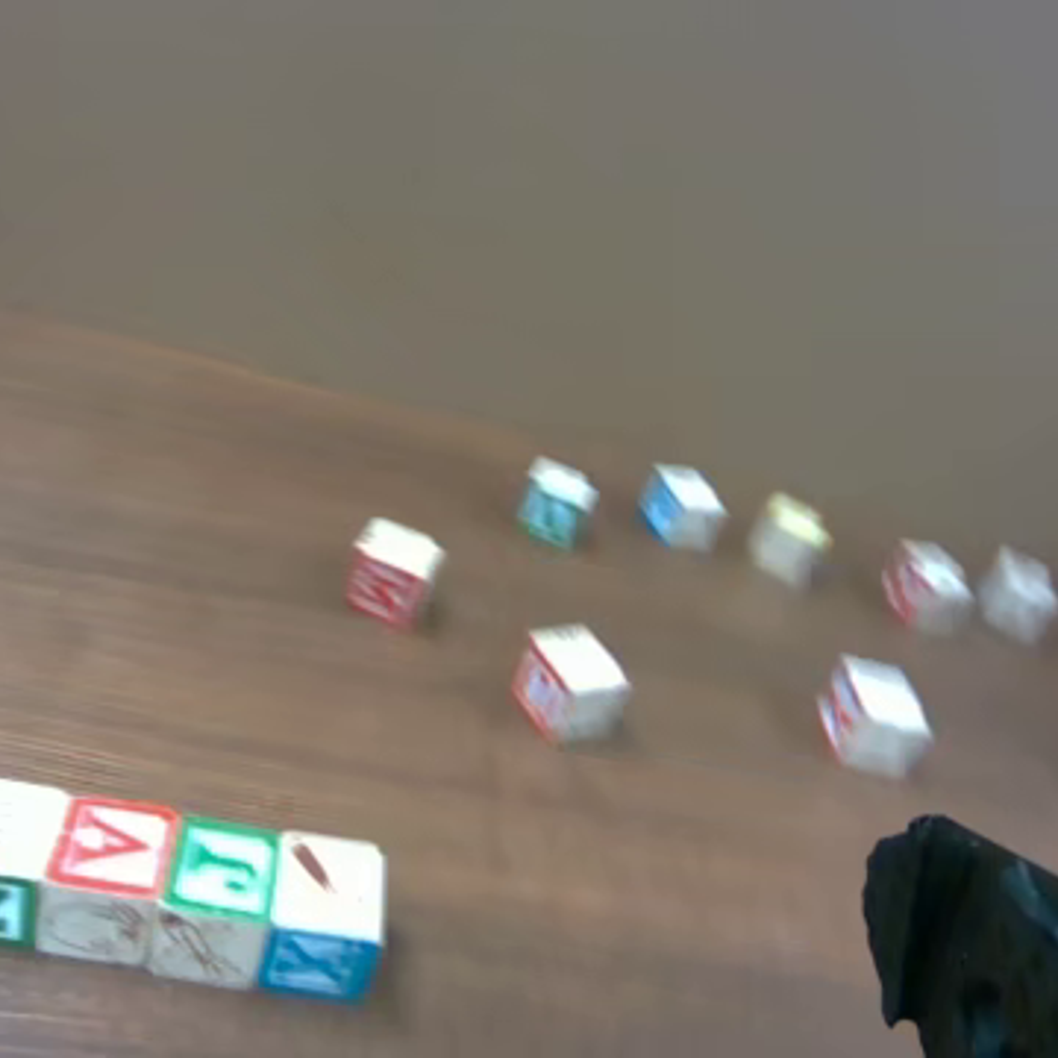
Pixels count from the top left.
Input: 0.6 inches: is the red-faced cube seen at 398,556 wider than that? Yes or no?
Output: yes
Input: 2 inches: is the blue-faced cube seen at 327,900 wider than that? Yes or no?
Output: no
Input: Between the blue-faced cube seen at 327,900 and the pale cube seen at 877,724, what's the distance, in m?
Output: 0.270 metres
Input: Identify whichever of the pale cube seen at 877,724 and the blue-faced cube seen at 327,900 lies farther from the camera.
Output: the pale cube
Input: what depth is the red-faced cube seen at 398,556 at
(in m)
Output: 0.412 metres
